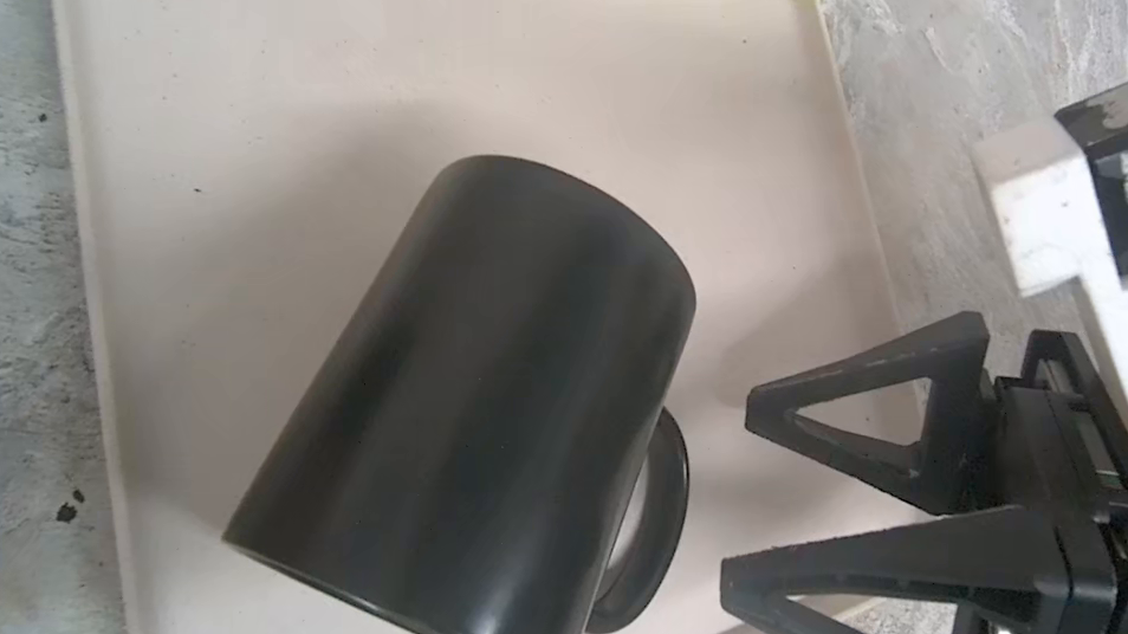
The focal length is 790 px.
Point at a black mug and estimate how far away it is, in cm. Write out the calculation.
Pixel: (471, 407)
Endpoints: (399, 627), (643, 219)
Span in pixels = √((643 − 399)² + (627 − 219)²) = 475 px
Physical span ≈ 9.8 cm
Depth = focal length × physical span / span in pixels = 790 × 9.8 / 475 = 16.3 cm
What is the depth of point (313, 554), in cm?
14.9
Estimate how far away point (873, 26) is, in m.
0.39
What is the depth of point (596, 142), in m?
0.29
